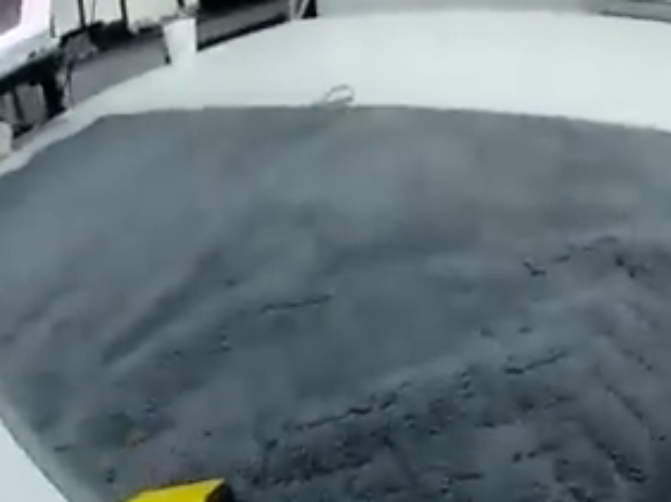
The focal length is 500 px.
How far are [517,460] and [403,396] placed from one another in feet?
0.131

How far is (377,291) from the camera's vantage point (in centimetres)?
18.8

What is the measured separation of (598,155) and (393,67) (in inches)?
12.86

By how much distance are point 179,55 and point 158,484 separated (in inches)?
38.55

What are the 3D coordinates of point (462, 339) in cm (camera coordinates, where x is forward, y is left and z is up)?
(15.7, -4.1, -2.9)

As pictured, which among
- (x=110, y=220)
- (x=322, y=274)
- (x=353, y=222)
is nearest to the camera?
(x=322, y=274)

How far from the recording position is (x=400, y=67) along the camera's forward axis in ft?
1.741

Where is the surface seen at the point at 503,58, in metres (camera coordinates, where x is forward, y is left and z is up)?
(0.527, -0.180, 0.225)

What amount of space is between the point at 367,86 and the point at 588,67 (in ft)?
0.764

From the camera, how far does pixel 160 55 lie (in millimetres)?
2287

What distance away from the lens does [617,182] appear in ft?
0.745

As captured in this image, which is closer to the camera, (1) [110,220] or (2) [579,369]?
(2) [579,369]

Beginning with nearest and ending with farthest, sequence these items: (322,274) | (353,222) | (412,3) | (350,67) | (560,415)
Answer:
(560,415), (322,274), (353,222), (350,67), (412,3)

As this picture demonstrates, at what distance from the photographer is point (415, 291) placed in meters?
0.184

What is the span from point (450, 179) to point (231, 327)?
0.453ft

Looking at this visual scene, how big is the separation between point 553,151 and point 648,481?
0.217 m

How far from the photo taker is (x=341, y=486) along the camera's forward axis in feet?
0.397

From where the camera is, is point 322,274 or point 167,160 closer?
point 322,274

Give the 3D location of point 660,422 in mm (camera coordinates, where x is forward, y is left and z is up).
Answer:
(110, -85, -48)

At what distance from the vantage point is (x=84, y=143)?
521 millimetres

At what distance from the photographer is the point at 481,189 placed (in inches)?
9.61

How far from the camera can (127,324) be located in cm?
20.5
